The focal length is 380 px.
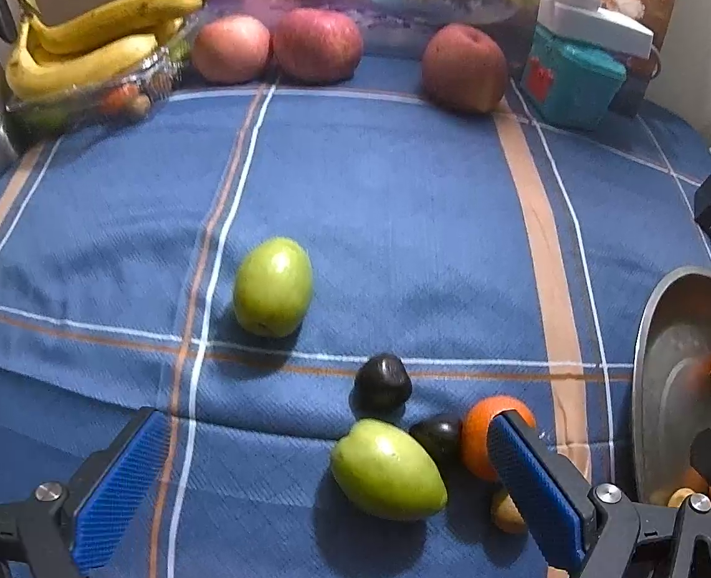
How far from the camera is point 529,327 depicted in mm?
206

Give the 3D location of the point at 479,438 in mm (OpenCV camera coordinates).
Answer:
(55, 64, 151)

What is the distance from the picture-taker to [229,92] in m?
0.29

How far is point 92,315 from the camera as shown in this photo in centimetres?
19.0

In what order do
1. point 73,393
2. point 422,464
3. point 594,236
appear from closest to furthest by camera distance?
1. point 422,464
2. point 73,393
3. point 594,236

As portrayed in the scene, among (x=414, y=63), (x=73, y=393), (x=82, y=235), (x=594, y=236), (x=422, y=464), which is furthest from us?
(x=414, y=63)

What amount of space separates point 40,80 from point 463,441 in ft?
1.36

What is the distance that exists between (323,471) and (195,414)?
0.07 metres

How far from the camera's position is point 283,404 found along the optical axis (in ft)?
0.58

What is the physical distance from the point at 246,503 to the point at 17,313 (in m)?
0.20

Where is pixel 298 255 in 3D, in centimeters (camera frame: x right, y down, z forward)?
(-2.8, -1.6, 18.6)

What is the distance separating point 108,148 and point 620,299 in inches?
16.20

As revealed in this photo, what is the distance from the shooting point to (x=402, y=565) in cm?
14.5

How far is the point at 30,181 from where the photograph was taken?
24.0 centimetres

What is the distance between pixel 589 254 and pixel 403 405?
0.17 m

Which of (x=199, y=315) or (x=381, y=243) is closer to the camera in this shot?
(x=199, y=315)

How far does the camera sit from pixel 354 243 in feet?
0.74

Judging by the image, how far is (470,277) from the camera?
0.711 ft

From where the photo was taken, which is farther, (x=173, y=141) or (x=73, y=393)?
(x=173, y=141)

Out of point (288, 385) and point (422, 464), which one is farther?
point (288, 385)

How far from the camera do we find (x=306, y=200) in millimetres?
238

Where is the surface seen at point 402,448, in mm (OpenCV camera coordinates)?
(20, 63, 142)

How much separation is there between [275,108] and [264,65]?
0.06m
